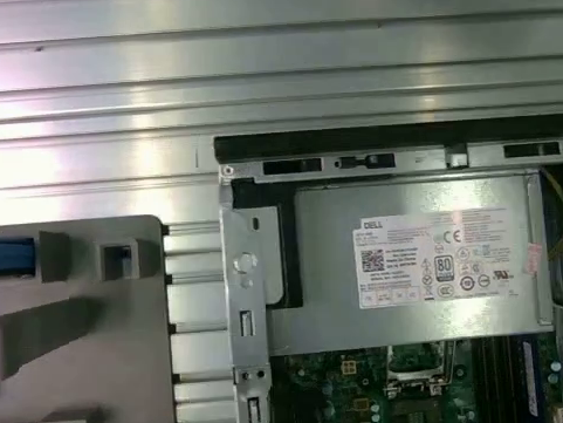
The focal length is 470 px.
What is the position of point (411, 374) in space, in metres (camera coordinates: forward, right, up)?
(0.353, 0.099, -0.124)

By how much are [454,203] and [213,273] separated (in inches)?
8.22

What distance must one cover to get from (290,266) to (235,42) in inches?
9.78

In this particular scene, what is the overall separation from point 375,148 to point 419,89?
0.684 ft

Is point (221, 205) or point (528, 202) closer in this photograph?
point (221, 205)

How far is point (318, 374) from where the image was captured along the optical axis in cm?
35.3

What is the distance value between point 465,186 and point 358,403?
0.662 feet

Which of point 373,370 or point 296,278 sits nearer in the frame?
point 296,278

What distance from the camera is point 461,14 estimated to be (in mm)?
404

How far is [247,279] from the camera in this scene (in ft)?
0.67

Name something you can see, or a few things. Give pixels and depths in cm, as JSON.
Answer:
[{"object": "fixture", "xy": [32, 341], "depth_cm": 25.7}]

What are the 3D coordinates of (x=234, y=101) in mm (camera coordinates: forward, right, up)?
(386, -39, 90)

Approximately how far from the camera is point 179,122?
15.01 inches

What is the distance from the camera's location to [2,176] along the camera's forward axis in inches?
14.54

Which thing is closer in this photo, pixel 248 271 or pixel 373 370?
pixel 248 271

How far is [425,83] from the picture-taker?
397mm

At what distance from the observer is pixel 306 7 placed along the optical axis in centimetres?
39.6

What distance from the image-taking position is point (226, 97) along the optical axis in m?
0.39
